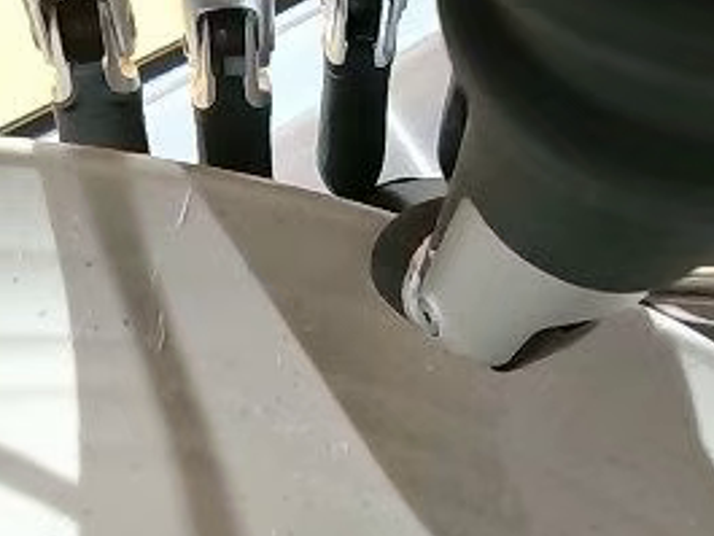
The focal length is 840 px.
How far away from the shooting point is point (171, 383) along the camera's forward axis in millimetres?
106

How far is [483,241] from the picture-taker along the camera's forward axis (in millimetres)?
89

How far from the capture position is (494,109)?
0.071 meters

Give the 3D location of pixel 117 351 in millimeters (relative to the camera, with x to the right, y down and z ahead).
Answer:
(-31, 11, 106)

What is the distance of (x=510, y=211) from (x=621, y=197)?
1.3cm

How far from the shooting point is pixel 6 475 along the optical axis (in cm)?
9.2

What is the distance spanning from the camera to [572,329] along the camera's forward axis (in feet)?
0.349

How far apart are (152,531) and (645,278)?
59mm

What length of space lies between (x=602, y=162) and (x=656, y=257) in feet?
0.050

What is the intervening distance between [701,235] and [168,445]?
6.3cm

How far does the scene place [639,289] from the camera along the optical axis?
0.285 feet

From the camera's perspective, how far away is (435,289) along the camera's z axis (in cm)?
10.3

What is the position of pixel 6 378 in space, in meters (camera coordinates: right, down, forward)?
(-0.043, 0.014, 0.100)

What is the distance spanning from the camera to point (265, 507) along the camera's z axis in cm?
9.9

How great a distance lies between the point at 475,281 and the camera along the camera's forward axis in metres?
0.096

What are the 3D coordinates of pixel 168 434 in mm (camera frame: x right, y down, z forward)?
(-23, 21, 102)

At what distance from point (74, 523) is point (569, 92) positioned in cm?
6.8
